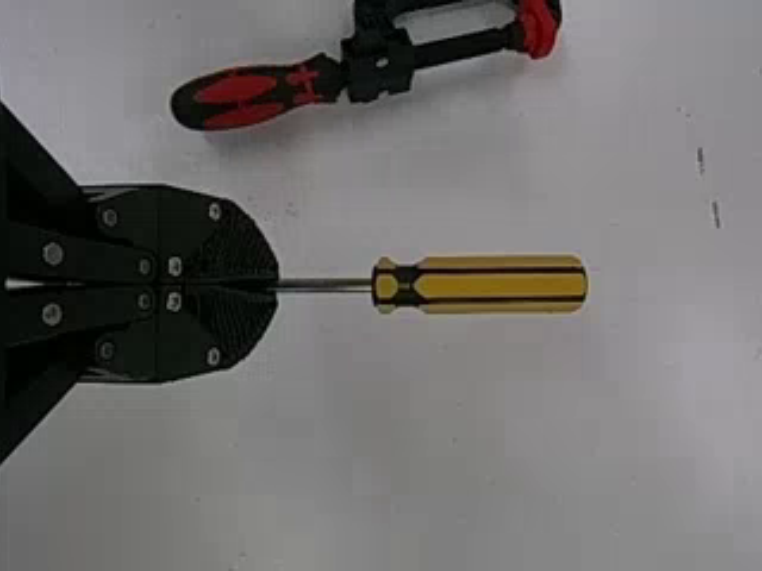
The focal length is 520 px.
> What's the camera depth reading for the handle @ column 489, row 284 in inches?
7.6 inches
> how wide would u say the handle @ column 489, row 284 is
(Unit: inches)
0.8 inches
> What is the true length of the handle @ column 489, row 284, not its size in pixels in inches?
3.2 inches
